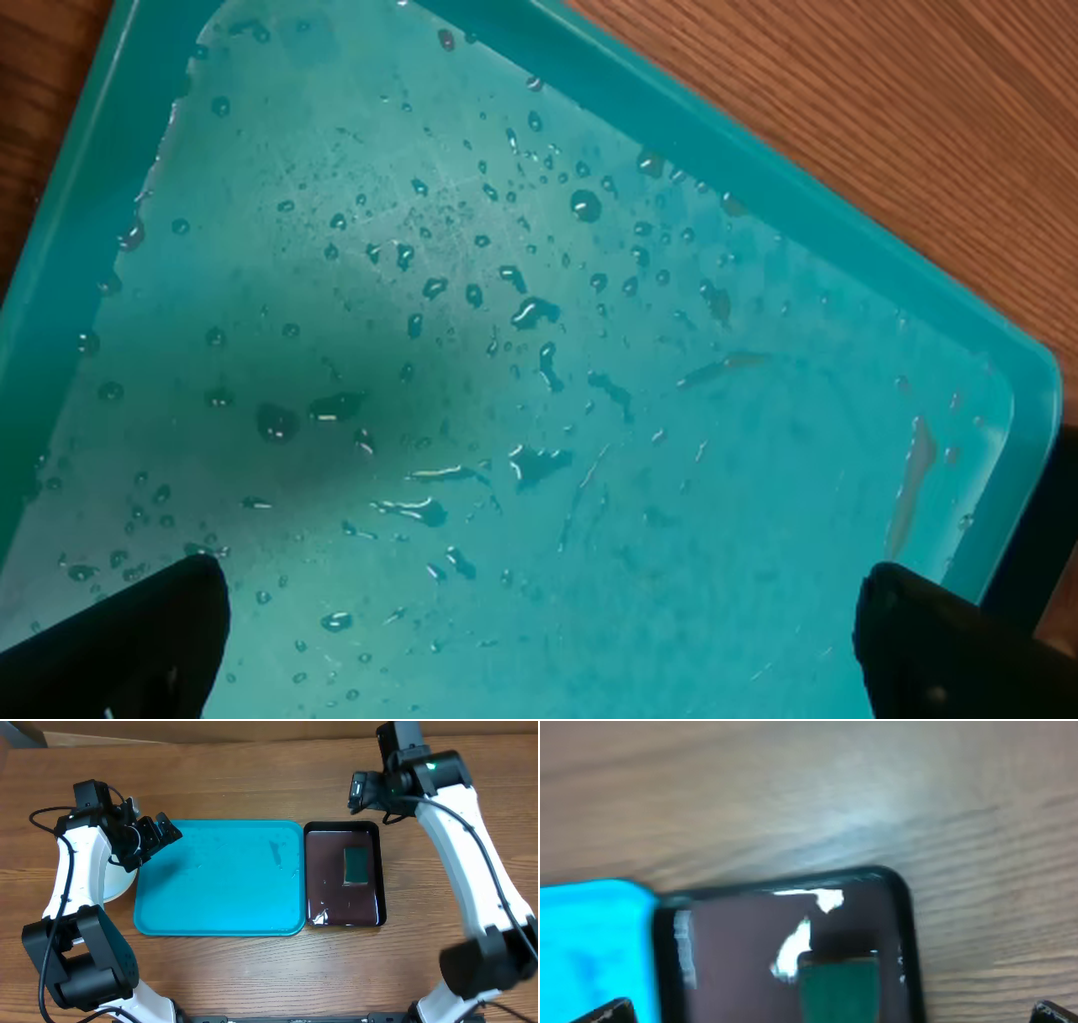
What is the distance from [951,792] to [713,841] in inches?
7.61

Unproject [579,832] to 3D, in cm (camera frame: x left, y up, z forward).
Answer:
(19.1, 3.3, 34.8)

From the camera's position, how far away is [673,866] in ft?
1.10

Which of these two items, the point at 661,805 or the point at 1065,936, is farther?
the point at 661,805

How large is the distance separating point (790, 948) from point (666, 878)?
0.12 m

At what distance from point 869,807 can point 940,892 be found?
0.281ft

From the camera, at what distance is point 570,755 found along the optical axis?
0.35 meters

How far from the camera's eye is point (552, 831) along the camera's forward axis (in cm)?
35.1

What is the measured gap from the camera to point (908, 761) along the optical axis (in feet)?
1.03

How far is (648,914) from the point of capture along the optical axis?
330mm

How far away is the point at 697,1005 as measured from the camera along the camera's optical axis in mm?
325

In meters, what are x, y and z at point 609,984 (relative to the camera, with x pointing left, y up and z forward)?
(0.160, -0.090, 0.335)

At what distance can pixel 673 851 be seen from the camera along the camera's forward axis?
1.104ft

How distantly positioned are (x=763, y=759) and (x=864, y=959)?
17.6 centimetres

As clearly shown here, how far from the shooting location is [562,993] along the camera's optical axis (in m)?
0.34

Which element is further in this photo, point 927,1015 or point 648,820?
point 648,820

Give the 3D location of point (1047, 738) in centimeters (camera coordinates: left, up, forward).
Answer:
(-18.4, 10.3, 30.2)

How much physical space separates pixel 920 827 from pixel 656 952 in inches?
9.07

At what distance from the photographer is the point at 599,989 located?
0.34 metres

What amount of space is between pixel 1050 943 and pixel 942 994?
91 mm
